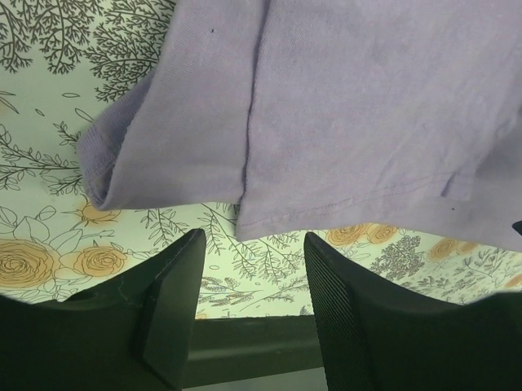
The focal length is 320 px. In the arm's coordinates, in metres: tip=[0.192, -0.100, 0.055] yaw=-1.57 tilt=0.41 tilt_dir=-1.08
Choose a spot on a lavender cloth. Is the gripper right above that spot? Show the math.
Lavender cloth: at (383, 102)
Going straight down, the gripper lands at: (229, 193)
Gap right in the picture ≈ 0.086 m
Gap up in the picture ≈ 0.041 m
Picture right, in the arm's axes = (cos(yaw), sin(yaw)) = (cos(-1.57), sin(-1.57)) = (0.001, -1.000)
Picture up, in the arm's axes = (-sin(yaw), cos(yaw)) = (1.000, 0.001)
Move = gap right × picture right + gap up × picture up = 0.086 × (0.001, -1.000) + 0.041 × (1.000, 0.001) = (0.041, -0.086) m
New position = tip + move = (0.192, -0.100) + (0.041, -0.086) = (0.233, -0.186) m
Distance to move = √(0.041² + (-0.086)²) = 0.095 m
Lined up (within 0.02 m)? 0.095 ≥ 0.02, so no
